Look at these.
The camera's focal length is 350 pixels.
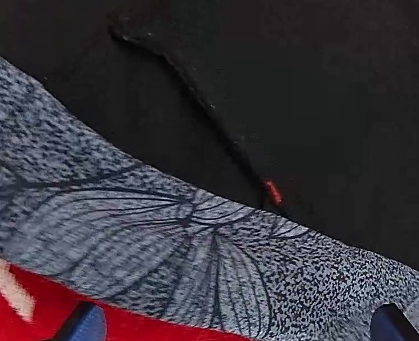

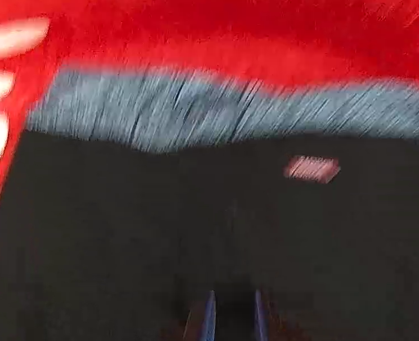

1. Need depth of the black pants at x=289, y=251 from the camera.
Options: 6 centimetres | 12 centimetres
12 centimetres
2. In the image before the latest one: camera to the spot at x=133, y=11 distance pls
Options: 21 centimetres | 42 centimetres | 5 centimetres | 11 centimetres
11 centimetres
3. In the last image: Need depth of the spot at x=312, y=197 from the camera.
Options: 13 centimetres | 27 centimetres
13 centimetres
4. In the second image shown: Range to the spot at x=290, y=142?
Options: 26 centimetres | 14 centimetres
14 centimetres
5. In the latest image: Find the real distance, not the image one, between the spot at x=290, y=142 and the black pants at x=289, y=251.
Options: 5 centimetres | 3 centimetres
5 centimetres
